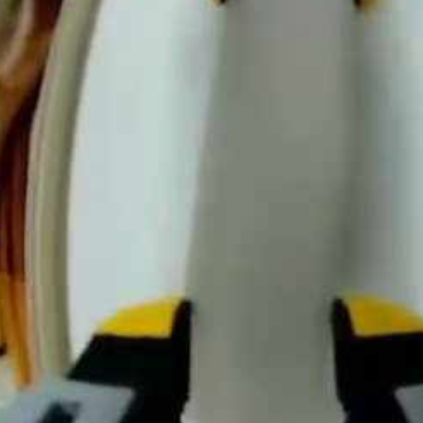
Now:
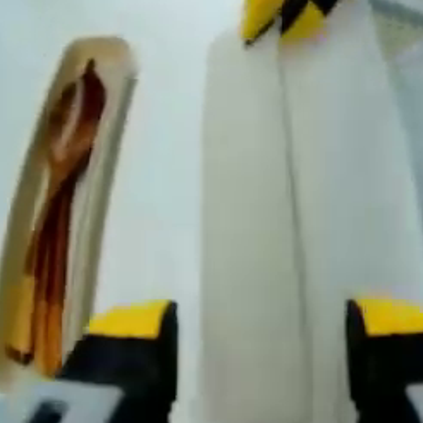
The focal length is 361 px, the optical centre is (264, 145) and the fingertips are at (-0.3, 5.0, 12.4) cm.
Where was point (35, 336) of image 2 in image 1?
[3, 323]
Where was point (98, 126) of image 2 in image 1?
[55, 32]
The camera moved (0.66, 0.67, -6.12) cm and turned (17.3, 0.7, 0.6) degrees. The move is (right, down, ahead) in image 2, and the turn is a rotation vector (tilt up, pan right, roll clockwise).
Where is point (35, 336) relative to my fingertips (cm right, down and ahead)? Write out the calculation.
Match in image 1: (3, 323)
Lens distortion: noticeable, but triangulation still works here
Without the rotation = (3, 323) rotated by (-17.3, -0.7, -0.6) degrees = (-65, 495)
Shift in y = 495 - 336 = 159 px
Pixels from centre = 495 - 145 = 350 px
Depth = (focal length * move down - pixels from centre * move ahead) / shift = (361 * 0.67 - 350 * (-6.12)) / 159 = (241.87 - (-2142)) / 159 = 2383.87 / 159 = 15.0 cm
Right of the camera ~ -12.8 cm
Down from the camera ~ 10.7 cm
Offset = (right, down, depth) - fingertips = (-12.8, 10.7, 15.0) - (-0.3, 5.0, 12.4) = (-12.5, 5.7, 2.6) cm
Would closing now pinch that exact spot? no
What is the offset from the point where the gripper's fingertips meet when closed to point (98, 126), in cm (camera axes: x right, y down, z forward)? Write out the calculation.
Match in image 1: (55, 32)
Lens distortion: too large to triangulate
Estimated depth ~ 19.7 cm
Right of the camera ~ -9.8 cm
Down from the camera ~ -1.1 cm
Offset = (right, down, depth) - fingertips = (-9.8, -1.1, 19.7) - (-0.3, 5.0, 12.4) = (-9.5, -6.1, 7.3) cm
Would closing now pinch that exact spot? no
